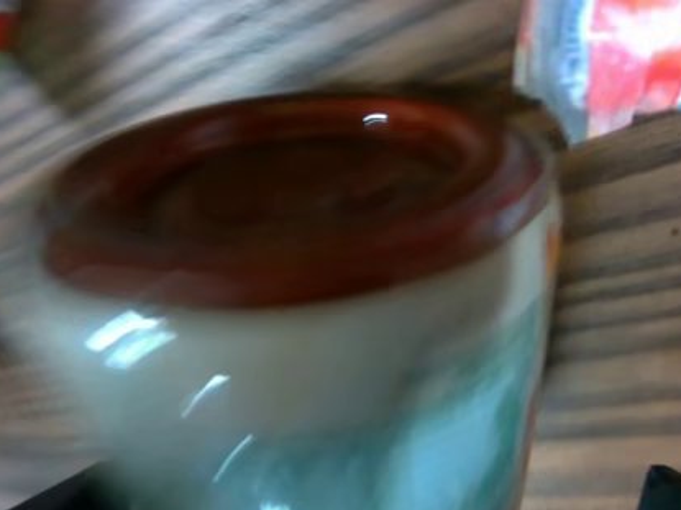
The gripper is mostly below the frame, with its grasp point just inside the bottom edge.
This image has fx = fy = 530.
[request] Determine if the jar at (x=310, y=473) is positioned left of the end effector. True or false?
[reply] true
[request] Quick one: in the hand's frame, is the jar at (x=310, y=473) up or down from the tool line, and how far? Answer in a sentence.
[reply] In the wrist view, the vertical jog that puts the tool tip in line with the jar at (x=310, y=473) is 0.3 cm up.
